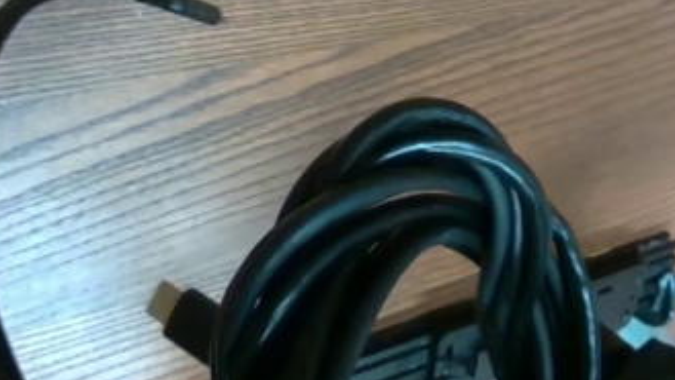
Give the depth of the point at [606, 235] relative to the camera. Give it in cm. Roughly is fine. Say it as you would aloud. fifty-four centimetres
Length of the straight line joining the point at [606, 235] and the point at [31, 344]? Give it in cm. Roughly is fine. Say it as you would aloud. forty-three centimetres
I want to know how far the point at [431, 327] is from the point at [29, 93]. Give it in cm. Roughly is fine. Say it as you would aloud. thirty centimetres
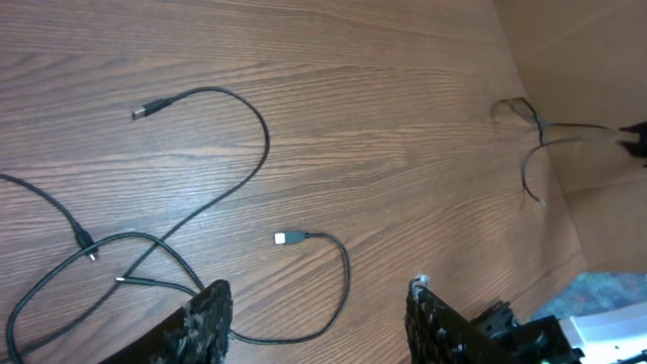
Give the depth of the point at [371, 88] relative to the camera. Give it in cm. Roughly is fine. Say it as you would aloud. fifty-nine centimetres
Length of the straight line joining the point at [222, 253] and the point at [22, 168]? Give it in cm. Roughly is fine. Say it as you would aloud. twenty-one centimetres
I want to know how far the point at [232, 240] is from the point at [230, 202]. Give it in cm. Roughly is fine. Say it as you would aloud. five centimetres
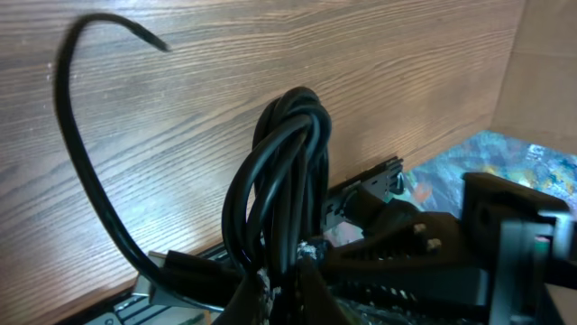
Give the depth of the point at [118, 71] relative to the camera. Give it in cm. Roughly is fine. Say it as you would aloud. twenty-nine centimetres
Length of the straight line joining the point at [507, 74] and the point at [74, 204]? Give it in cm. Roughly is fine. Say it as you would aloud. ninety-five centimetres
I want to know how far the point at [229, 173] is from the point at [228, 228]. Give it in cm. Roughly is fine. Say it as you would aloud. thirty-two centimetres
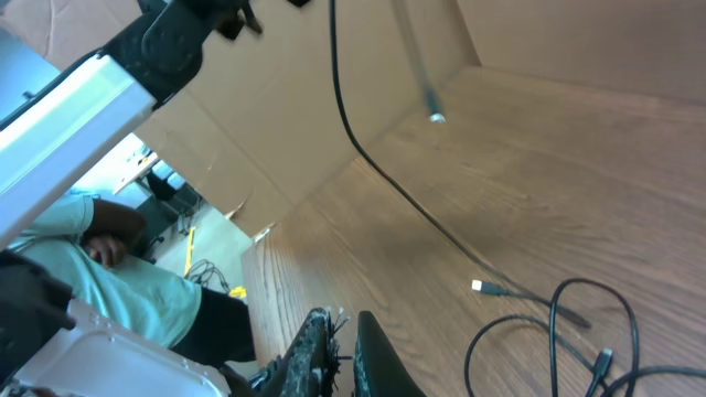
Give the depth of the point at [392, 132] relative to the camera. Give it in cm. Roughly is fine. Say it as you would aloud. ninety-five centimetres
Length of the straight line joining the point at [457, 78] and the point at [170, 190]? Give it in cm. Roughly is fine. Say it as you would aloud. one hundred ten centimetres
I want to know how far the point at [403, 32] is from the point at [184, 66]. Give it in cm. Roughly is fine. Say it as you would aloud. seventy-one centimetres
